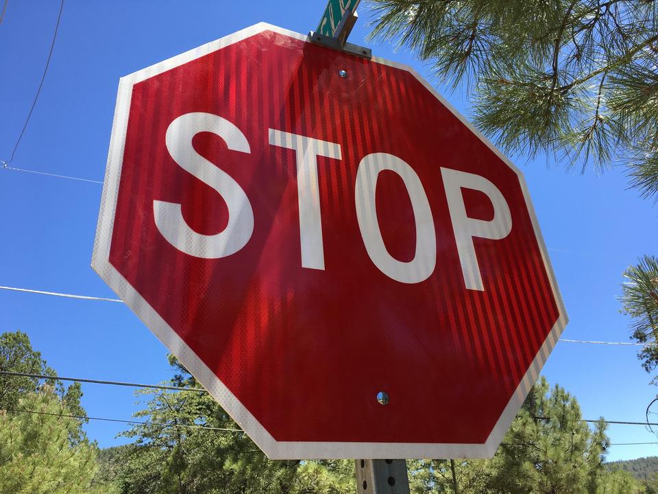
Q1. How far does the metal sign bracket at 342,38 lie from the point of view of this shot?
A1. Roughly 1.31m from the viewpoint.

